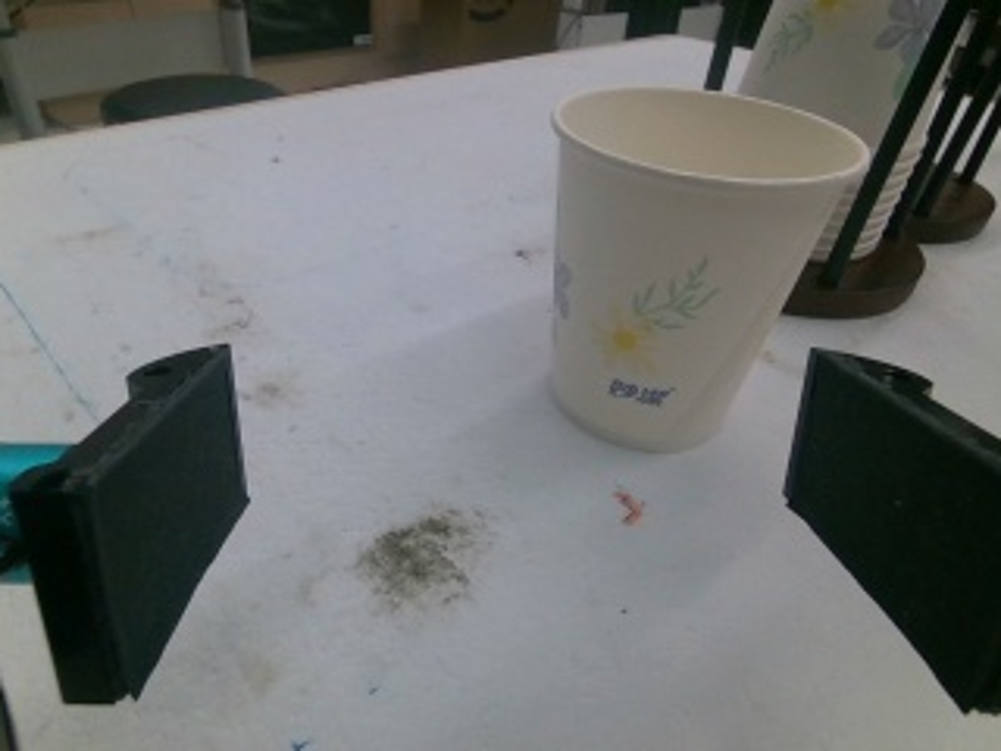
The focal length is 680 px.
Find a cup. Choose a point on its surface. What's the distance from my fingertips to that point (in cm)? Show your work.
Where the fingertips would meet: at (515, 413), depth: about 11.2 cm
Cup: at (727, 239), depth: about 14.4 cm
Forward = object depth - fingertip depth = 14.4 - 11.2 = 3.2 cm
Right of the fingertips: about 4.8 cm
Down from the fingertips: about -3.5 cm
Distance = sqrt(forward^2 + right^2 + down^2) = sqrt(3.2^2 + 4.8^2 + (-3.5)^2) = 6.7 cm
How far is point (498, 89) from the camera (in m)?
0.507
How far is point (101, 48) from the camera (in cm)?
170.8
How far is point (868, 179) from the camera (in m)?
0.226
